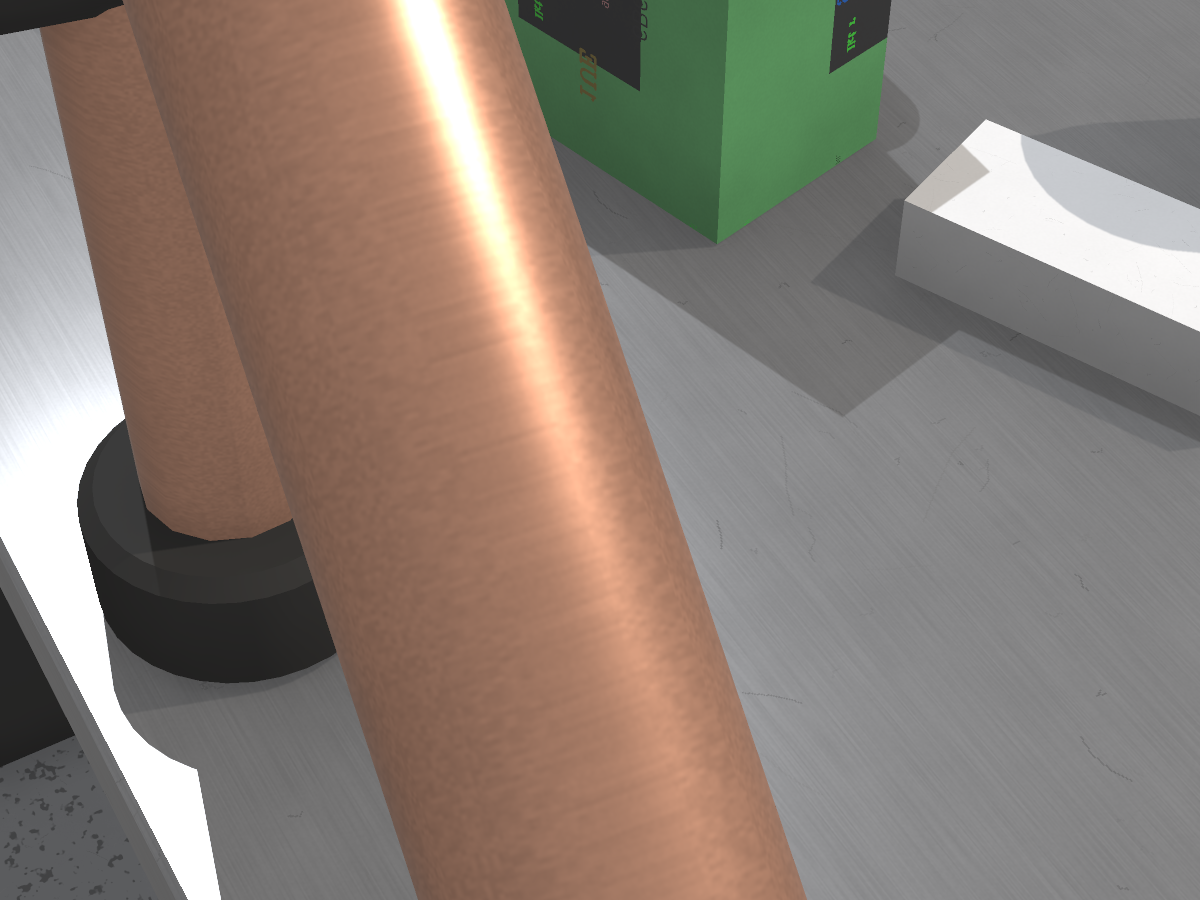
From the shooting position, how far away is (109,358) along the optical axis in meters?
0.565

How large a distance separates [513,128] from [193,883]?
26.6 cm

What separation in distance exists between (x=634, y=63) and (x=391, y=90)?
0.360 meters

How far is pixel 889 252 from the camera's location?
59.3 cm

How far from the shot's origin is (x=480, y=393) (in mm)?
225

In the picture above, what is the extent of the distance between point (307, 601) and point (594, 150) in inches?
7.44

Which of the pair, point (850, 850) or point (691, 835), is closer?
point (691, 835)

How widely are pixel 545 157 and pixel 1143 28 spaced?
46.6 cm

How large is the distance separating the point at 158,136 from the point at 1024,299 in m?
0.250

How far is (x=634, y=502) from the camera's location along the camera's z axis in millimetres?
231

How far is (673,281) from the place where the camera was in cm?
58.5

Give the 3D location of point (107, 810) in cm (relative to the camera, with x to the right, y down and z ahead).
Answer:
(-30.6, 22.4, 138.7)

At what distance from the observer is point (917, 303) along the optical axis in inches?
22.81

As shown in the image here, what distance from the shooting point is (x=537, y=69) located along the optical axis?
0.614 meters

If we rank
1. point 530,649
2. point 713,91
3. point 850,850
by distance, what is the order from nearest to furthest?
point 530,649, point 850,850, point 713,91

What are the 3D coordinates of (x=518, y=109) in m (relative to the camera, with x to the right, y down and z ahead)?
(-0.009, -0.036, 0.236)

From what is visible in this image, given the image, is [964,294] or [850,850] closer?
[850,850]

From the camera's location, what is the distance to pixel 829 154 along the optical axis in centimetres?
61.2

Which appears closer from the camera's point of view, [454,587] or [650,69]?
[454,587]

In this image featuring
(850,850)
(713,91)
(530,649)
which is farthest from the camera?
(713,91)

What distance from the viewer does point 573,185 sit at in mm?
613

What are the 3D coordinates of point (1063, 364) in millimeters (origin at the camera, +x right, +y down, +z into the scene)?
(117, -22, 563)

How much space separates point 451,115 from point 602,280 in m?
0.358
